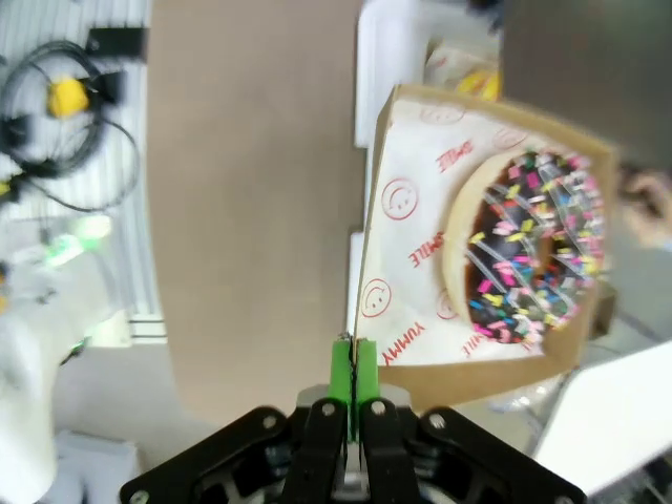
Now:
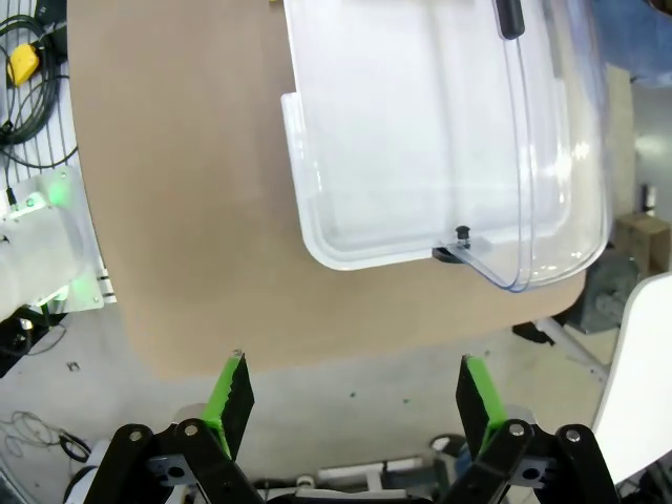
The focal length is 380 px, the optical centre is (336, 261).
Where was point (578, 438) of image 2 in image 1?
on the gripper
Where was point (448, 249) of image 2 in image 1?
hidden
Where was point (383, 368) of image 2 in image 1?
hidden
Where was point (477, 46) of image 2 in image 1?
hidden
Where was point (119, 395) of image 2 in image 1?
[86, 392]
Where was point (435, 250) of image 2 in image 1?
hidden
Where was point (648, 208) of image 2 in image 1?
[602, 272]
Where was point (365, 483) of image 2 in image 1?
hidden
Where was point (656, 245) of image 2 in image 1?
[604, 310]
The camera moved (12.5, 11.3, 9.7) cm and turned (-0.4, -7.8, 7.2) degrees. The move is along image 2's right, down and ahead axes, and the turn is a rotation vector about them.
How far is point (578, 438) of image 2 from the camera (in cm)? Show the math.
Match in image 1: it moves with the camera, so can't triangulate
Depth ≈ 7.8 cm
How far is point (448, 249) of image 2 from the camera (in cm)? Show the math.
Match in image 1: hidden, so can't triangulate
Depth ≈ 36.6 cm
